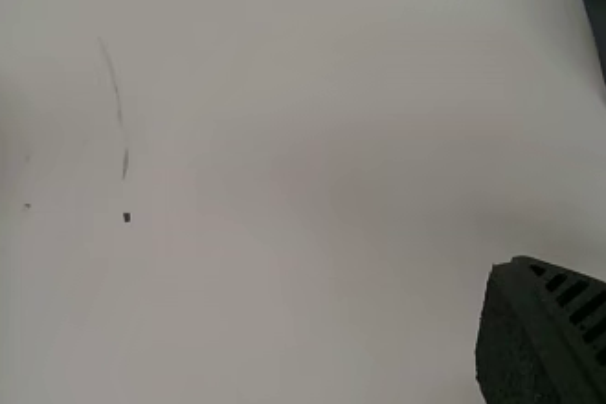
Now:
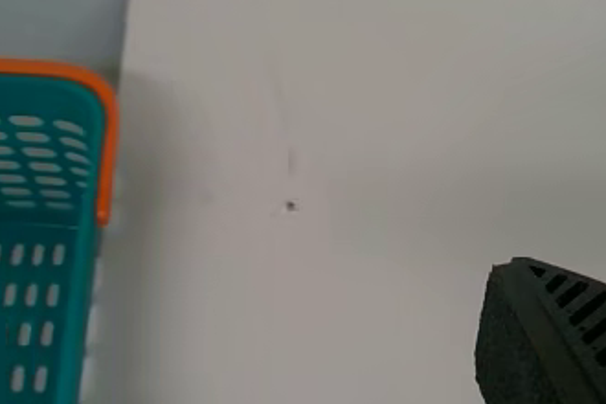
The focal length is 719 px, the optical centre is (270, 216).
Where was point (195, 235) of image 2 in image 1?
[11, 253]
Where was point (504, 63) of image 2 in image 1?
[370, 56]
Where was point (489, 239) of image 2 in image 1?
[347, 257]
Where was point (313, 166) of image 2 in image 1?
[154, 170]
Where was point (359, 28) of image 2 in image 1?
[213, 8]
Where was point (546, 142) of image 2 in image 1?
[411, 147]
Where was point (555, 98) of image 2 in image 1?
[422, 98]
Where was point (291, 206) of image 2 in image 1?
[127, 218]
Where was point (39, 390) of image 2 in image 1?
out of view
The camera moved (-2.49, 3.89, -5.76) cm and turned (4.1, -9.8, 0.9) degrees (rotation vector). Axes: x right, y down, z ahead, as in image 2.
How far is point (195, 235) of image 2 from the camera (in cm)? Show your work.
Same point in image 1: (11, 253)
Lens distortion: small
With the camera's turn undone = (11, 253) rotated by (-4.1, 9.8, -0.9) degrees = (143, 305)
Parallax in y = 305 - 235 = 70 px
Pixels from centre = 305 - 216 = 89 px
Depth = (focal length * move down - pixels from centre * move ahead) / parallax = (719 * 3.89 - 89 * (-5.76)) / 70 = (2796.91 - (-512.64)) / 70 = 3309.55 / 70 = 47.3 cm
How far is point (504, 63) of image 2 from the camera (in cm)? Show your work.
Same point in image 1: (370, 56)
Lens distortion: small
With the camera's turn undone = (370, 56) rotated by (-4.1, 9.8, -0.9) degrees = (495, 102)
Parallax in y = 102 - 63 = 39 px
Pixels from centre = 102 - 216 = -114 px
Depth = (focal length * move down - pixels from centre * move ahead) / parallax = (719 * 3.89 - (-114) * (-5.76)) / 39 = (2796.91 - 656.64) / 39 = 2140.27 / 39 = 54.9 cm
